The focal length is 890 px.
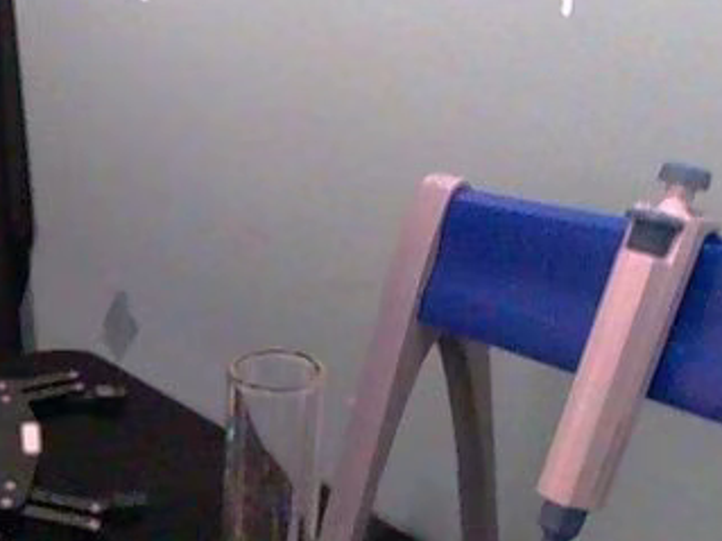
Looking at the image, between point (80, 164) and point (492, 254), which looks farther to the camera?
point (80, 164)

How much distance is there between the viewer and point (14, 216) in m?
0.997

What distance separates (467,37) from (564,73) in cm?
7.1

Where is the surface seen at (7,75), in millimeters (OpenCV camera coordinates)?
(-403, -224, 977)

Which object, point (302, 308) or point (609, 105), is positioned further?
point (302, 308)

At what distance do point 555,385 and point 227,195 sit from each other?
1.095 feet

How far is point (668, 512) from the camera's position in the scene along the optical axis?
0.506m

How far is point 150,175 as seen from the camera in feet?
2.725

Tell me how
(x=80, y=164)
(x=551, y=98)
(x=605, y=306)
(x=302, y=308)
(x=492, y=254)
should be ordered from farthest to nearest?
1. (x=80, y=164)
2. (x=302, y=308)
3. (x=551, y=98)
4. (x=492, y=254)
5. (x=605, y=306)

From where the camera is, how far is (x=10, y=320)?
103.5 cm

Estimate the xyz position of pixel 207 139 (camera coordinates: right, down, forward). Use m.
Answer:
(-0.133, -0.113, 0.760)

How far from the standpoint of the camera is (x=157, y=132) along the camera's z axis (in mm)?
811

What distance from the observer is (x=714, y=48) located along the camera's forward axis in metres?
0.462

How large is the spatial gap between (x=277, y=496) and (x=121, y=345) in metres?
0.811

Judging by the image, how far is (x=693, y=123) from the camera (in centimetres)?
47.3

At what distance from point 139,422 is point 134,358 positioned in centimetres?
12.9

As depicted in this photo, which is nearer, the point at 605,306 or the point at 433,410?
the point at 605,306

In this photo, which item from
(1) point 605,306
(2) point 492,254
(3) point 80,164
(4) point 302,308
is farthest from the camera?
(3) point 80,164

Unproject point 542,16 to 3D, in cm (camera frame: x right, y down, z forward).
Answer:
(9.9, -14.2, 52.3)

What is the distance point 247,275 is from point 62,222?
33.2 cm

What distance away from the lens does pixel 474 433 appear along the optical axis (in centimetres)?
51.4

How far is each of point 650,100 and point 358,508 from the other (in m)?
0.258

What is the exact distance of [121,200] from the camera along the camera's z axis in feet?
2.864
